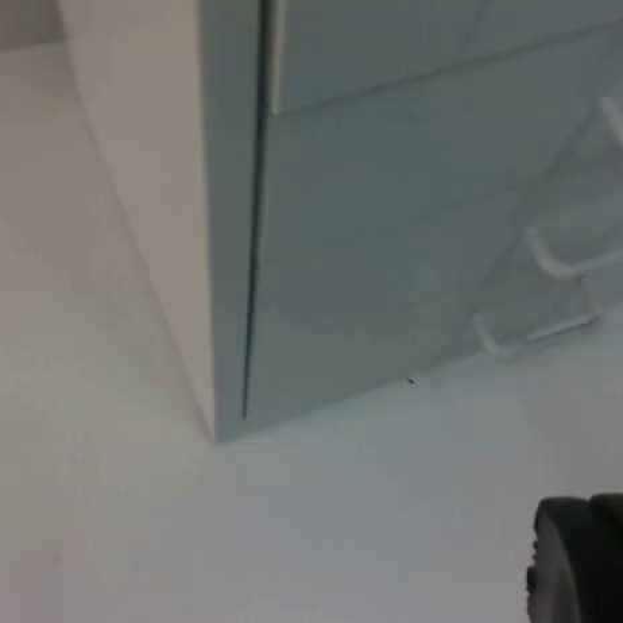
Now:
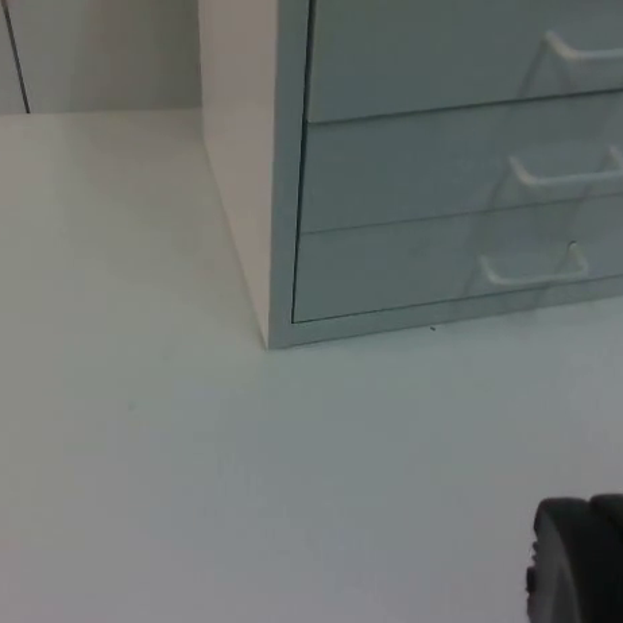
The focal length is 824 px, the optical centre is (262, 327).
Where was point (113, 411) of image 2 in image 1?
[31, 577]
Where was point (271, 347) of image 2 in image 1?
[220, 439]
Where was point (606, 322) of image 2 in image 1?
[610, 339]
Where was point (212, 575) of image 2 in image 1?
out of view
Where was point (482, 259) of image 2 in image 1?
[476, 316]
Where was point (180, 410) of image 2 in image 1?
[116, 560]
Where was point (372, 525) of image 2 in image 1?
out of view
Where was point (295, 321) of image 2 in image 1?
[248, 414]
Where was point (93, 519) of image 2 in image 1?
out of view
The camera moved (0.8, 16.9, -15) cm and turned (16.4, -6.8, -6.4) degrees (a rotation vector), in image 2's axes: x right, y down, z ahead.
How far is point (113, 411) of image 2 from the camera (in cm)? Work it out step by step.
Match in image 1: (31, 577)
Lens distortion: small
Corrected for the turn = (31, 577) rotated by (-16.4, 6.8, 6.4) degrees = (67, 828)
Shift in y = 828 - 411 = 417 px
Pixels from centre = 828 - 327 = 501 px
Depth = (focal length * move down - pixels from centre * move ahead) / shift = (824 * 16.9 - 501 * (-15)) / 417 = (13925.6 - (-7515)) / 417 = 21440.6 / 417 = 51.4 cm
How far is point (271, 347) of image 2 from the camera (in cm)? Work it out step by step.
Match in image 1: (220, 439)
Lens distortion: small
Corrected for the turn = (220, 439) rotated by (-16.4, 6.8, 6.4) degrees = (292, 696)
Shift in y = 696 - 347 = 349 px
Pixels from centre = 696 - 327 = 369 px
Depth = (focal length * move down - pixels from centre * move ahead) / shift = (824 * 16.9 - 369 * (-15)) / 349 = (13925.6 - (-5535)) / 349 = 19460.6 / 349 = 55.8 cm
